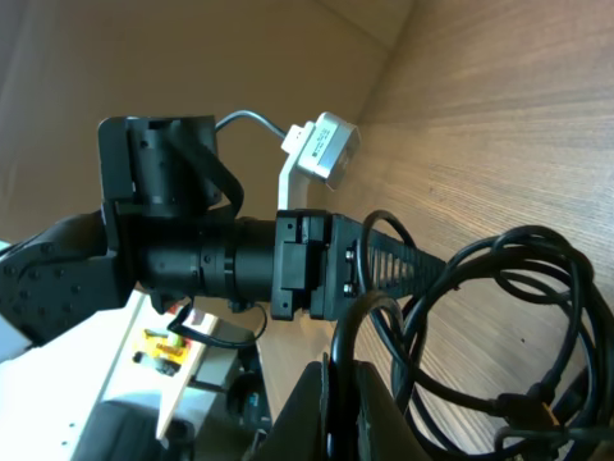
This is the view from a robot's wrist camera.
Operator: Which is nearer to us in this shot, the surface at column 186, row 406 or the surface at column 383, row 386?
Robot: surface at column 383, row 386
Operator: Which is nearer to us in this shot, the surface at column 521, row 310 or the surface at column 49, row 106?
Robot: surface at column 521, row 310
Operator: Which is nearer to us in this shot, the surface at column 69, row 384 or the surface at column 559, row 154?
Robot: surface at column 559, row 154
Operator: Need depth of the surface at column 257, row 380 from the camera. Give it in inches.
Robot: 86.0
Operator: Based on this photo, what's the distance between the surface at column 49, row 106 and the surface at column 521, row 310, in inches?
Robot: 33.3
Operator: What is the distance between the surface at column 69, row 384 and the surface at column 383, row 386, measured point to point, in inches?
Robot: 114.6
